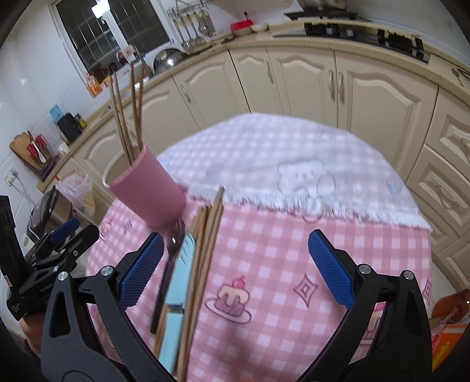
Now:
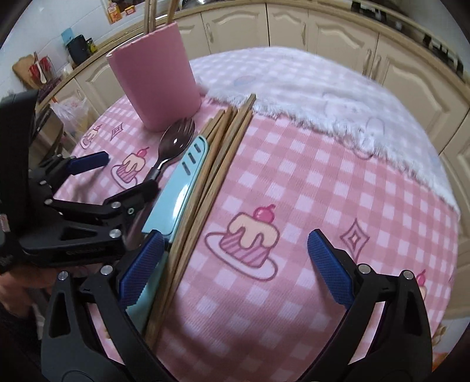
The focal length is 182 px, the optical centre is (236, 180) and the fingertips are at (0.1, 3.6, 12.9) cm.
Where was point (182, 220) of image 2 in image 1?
[188, 293]
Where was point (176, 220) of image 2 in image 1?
[184, 294]
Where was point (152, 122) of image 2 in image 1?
[152, 222]
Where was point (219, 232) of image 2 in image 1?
[213, 298]
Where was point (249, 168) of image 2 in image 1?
[225, 252]
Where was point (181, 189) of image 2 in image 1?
[183, 274]
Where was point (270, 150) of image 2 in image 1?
[238, 235]
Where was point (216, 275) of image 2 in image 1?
[215, 323]
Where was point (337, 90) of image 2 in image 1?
[290, 158]
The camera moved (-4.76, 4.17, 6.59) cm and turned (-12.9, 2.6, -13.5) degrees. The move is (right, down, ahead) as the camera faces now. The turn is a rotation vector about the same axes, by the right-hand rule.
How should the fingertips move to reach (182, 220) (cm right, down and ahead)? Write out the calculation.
Match in image 1: (188, 293)
Lens distortion: too large to triangulate
Depth ≈ 12.3 cm
Right of the camera ≈ -3.9 cm
Down from the camera ≈ 2.8 cm
From the fingertips = (right, down, depth) - fingertips = (-3.9, 2.8, 12.3) - (0.1, 3.6, 12.9) = (-4.0, -0.8, -0.6) cm
Between the fingers? maybe
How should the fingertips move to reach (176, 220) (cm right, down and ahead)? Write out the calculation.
Match in image 1: (184, 294)
Lens distortion: too large to triangulate
Depth ≈ 12.3 cm
Right of the camera ≈ -4.3 cm
Down from the camera ≈ 2.8 cm
From the fingertips = (right, down, depth) - fingertips = (-4.3, 2.8, 12.3) - (0.1, 3.6, 12.9) = (-4.4, -0.8, -0.6) cm
Between the fingers? maybe
